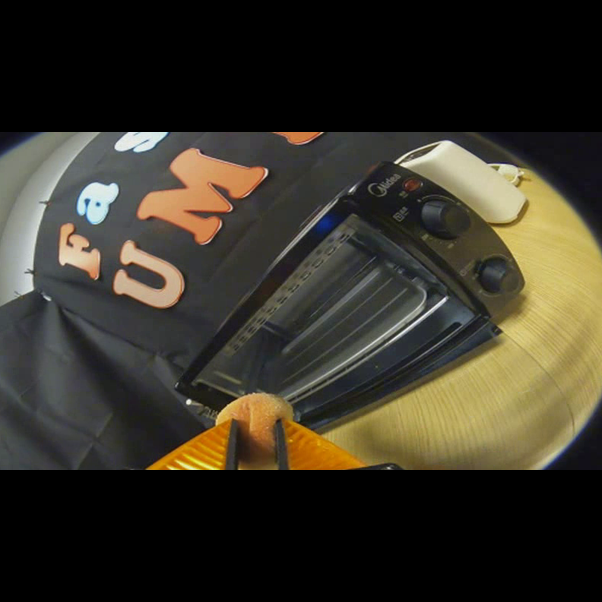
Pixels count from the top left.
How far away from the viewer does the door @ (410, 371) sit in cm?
21.0

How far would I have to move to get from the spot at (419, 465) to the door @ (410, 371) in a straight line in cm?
10.0

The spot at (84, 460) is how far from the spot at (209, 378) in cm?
67.6

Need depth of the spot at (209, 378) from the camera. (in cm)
25.2

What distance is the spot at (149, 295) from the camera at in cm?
80.0

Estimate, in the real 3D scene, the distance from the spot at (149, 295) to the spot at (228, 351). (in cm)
76.1

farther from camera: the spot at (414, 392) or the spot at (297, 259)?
spot at (414, 392)

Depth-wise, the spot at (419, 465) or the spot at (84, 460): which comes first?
spot at (419, 465)

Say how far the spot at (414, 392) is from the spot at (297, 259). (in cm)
18.5

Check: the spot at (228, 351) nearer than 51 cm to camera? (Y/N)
Y.

